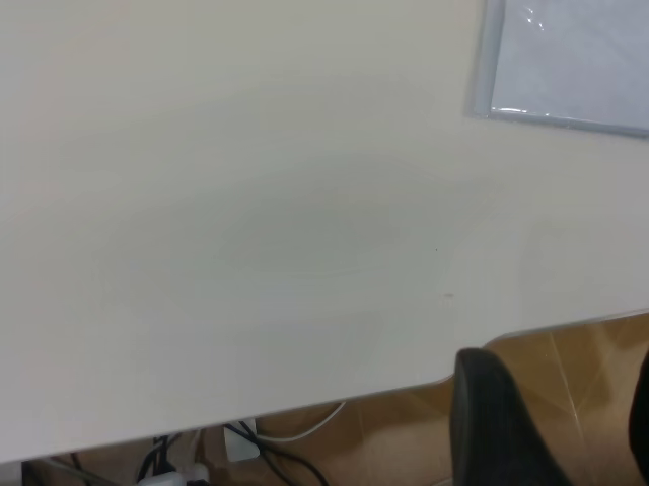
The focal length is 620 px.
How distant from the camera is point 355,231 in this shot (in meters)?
0.49

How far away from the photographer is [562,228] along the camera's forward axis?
1.605ft

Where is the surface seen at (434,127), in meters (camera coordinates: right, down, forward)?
(0.086, -0.104, 0.521)

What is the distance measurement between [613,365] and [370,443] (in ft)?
1.86

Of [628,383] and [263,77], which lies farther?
[628,383]

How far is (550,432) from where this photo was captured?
134.3cm

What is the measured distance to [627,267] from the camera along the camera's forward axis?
47.8 centimetres

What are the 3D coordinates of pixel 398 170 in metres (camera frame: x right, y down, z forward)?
(0.055, -0.066, 0.509)

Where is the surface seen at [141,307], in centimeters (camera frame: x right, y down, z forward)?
(-14.6, 4.4, 47.9)

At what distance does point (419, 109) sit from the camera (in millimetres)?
527

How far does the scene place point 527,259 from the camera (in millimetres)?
482

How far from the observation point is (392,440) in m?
1.33

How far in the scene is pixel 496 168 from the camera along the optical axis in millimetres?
507

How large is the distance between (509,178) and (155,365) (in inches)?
12.30

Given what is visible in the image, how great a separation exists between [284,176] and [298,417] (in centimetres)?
93.3

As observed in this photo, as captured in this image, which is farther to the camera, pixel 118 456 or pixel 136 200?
pixel 118 456

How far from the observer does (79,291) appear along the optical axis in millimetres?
484

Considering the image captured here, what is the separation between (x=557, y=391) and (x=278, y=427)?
2.012 feet

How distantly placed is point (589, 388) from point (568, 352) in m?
0.09

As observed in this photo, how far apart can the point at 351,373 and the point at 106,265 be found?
20.9cm

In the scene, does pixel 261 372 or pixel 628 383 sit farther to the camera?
pixel 628 383
